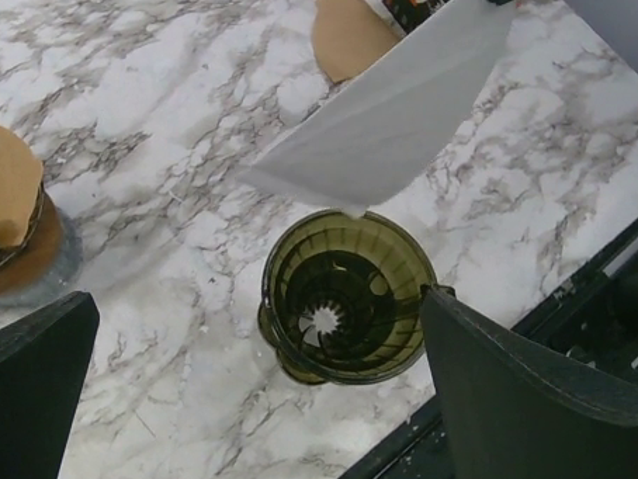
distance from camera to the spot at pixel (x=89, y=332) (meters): 0.141
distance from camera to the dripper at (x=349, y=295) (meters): 0.390
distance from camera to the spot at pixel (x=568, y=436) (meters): 0.078
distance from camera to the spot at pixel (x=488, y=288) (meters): 0.576
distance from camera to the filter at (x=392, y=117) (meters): 0.209
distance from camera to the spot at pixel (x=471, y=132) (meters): 0.639
